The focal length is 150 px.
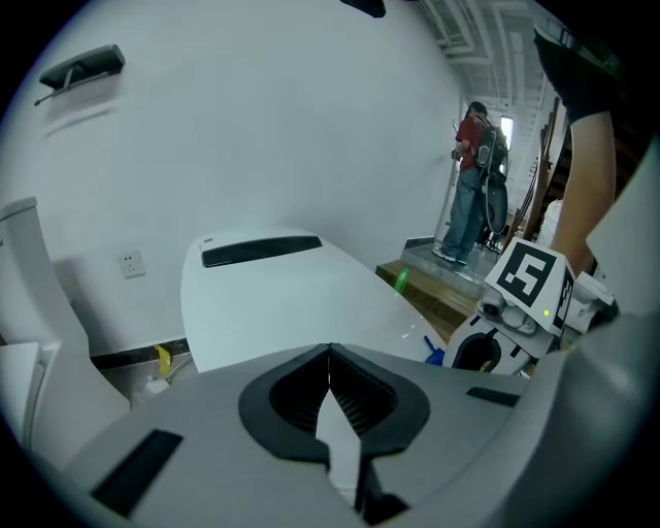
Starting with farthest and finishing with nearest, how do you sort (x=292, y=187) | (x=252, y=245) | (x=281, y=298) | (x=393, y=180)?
(x=393, y=180)
(x=292, y=187)
(x=252, y=245)
(x=281, y=298)

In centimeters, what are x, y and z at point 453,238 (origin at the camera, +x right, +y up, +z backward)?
(115.2, 24.7, -123.1)

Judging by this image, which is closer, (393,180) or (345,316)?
(345,316)

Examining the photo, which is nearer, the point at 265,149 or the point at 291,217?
the point at 265,149

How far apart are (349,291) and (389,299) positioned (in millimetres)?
92

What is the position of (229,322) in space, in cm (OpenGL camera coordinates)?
(-13.9, -7.9, -18.7)

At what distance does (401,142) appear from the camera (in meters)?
0.777

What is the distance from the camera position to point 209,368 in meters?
0.129

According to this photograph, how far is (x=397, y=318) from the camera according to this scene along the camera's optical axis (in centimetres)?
27.9

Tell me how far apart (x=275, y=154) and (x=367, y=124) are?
1.647 ft

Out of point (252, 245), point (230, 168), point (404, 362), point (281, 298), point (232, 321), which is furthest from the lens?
point (230, 168)

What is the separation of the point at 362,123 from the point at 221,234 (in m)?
0.772

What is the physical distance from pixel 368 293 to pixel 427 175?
4.467 feet

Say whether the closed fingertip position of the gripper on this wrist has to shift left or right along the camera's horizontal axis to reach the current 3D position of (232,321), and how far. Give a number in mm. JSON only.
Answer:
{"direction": "left", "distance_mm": 144}

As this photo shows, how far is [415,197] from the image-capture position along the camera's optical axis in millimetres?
1105

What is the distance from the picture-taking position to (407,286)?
999 mm

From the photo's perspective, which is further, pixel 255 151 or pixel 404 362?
pixel 255 151

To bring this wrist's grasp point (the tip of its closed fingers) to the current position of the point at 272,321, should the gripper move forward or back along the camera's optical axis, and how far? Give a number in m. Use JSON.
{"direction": "forward", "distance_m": 0.102}

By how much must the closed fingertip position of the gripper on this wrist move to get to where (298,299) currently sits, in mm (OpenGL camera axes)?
(-62, -6, -151)

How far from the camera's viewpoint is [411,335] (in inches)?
9.72

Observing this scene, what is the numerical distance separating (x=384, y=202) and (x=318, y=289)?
829mm

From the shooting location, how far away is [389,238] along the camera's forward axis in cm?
110.4

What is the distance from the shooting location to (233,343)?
0.540ft

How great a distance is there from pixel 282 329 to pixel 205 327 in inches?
4.15

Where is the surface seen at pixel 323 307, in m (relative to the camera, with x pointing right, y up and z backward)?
(-0.012, -0.073, -0.260)

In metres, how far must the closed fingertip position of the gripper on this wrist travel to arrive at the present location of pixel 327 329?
0.125

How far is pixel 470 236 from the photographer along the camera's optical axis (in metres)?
1.180
